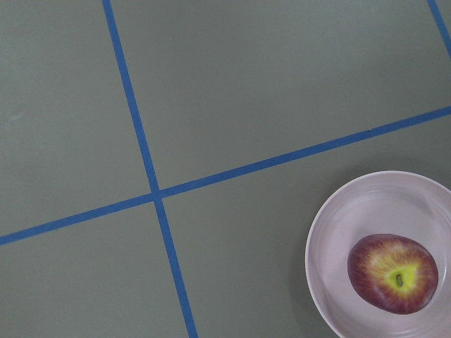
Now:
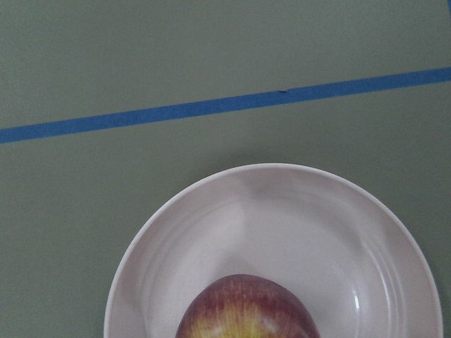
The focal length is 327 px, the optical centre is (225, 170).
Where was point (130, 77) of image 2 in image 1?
[282, 135]
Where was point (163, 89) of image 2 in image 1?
[302, 139]
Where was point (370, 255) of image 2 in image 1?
[438, 215]
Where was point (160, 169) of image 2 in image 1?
[308, 184]
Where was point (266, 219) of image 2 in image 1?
[375, 204]
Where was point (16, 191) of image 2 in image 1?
[229, 209]
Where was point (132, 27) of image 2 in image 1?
[278, 107]
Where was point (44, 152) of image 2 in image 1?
[241, 184]
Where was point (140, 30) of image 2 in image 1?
[283, 108]
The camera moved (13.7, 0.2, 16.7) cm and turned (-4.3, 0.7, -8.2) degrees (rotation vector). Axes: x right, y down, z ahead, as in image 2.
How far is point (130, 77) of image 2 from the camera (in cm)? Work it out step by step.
In image 1: (282, 135)
Lens distortion: small
Without the rotation = (282, 135) rotated by (4.3, -0.7, 8.2) degrees = (285, 118)
Shift in x = 285 - 130 = 155 px
Pixels from centre = 285 - 225 = 60 px
Depth = (focal length * move right - pixels from centre * move ahead) / shift = (327 * 13.7 - 60 * 16.7) / 155 = (4479.9 - 1002) / 155 = 3477.9 / 155 = 22.4 cm
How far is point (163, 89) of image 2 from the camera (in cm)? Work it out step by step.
In image 1: (302, 139)
Lens distortion: small
Without the rotation = (302, 139) rotated by (4.3, -0.7, 8.2) degrees = (304, 125)
Shift in x = 304 - 163 = 141 px
Pixels from centre = 304 - 225 = 79 px
Depth = (focal length * move right - pixels from centre * move ahead) / shift = (327 * 13.7 - 79 * 16.7) / 141 = (4479.9 - 1319.3) / 141 = 3160.6 / 141 = 22.4 cm
